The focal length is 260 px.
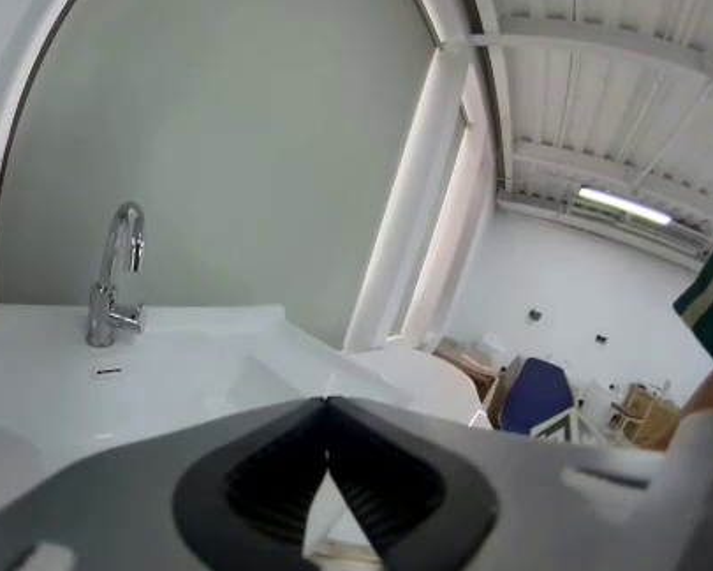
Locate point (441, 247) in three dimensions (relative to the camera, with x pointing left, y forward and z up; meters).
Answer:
(-0.766, 2.367, 0.337)

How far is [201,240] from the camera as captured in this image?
653 millimetres

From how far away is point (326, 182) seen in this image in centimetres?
100.4

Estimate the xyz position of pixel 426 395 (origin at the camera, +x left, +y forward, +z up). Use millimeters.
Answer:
(-338, 1206, -517)

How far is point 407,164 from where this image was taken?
1467 millimetres

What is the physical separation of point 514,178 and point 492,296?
178.9 centimetres

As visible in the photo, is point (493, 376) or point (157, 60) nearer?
point (157, 60)

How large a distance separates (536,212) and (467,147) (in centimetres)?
212.2

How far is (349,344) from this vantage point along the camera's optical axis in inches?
63.22

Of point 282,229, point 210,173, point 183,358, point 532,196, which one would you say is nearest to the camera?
point 183,358

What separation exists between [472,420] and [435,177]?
4.282ft

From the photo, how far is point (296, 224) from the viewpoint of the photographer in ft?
3.12

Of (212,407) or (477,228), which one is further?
(477,228)

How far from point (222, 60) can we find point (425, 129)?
1.24 meters

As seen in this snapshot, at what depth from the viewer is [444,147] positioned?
1481 mm

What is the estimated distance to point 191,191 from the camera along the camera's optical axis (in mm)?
579

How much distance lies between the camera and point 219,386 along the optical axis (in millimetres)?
522

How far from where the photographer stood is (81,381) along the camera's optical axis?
27.1cm

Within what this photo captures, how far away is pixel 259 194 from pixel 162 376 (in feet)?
1.94

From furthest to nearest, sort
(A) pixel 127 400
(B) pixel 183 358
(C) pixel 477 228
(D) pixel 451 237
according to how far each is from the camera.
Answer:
(C) pixel 477 228, (D) pixel 451 237, (B) pixel 183 358, (A) pixel 127 400

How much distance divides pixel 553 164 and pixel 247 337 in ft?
11.18

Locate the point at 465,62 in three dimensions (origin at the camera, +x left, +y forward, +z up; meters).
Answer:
(-0.751, 1.367, 1.416)

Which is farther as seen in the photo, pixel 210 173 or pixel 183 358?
pixel 210 173
